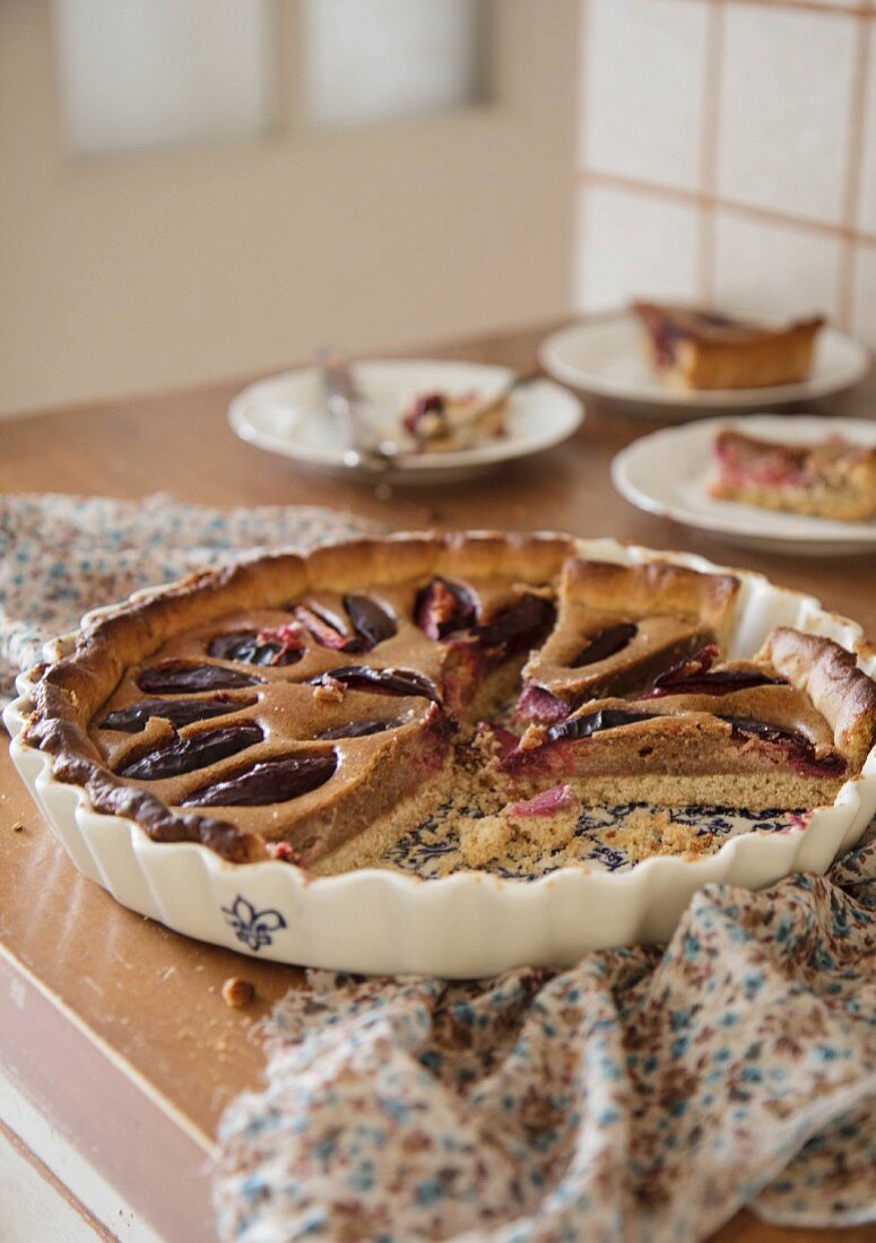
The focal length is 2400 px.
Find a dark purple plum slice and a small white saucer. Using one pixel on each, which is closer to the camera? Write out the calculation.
Dark purple plum slice: pixel (267, 782), depth ≈ 78.2 cm
Small white saucer: pixel (390, 394), depth ≈ 118.4 cm
Comparison: 78.2 < 118.4
Closer: dark purple plum slice
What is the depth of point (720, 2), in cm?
127.9
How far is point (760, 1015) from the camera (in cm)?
70.4
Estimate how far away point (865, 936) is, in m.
0.764
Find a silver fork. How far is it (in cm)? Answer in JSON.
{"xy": [354, 417], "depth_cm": 111.8}
